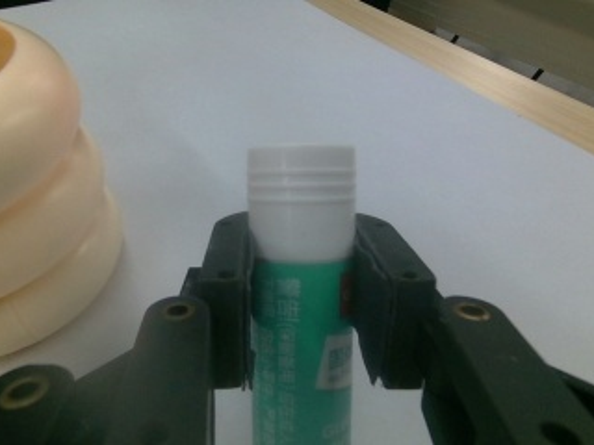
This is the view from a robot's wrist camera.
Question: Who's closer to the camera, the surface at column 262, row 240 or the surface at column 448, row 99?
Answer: The surface at column 262, row 240.

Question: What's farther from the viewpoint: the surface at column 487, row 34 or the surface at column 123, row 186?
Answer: The surface at column 487, row 34.

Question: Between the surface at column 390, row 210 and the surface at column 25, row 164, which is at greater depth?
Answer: The surface at column 390, row 210.

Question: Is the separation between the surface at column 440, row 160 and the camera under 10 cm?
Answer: No.

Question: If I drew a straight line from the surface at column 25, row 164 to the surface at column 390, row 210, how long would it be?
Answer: About 16.9 cm.

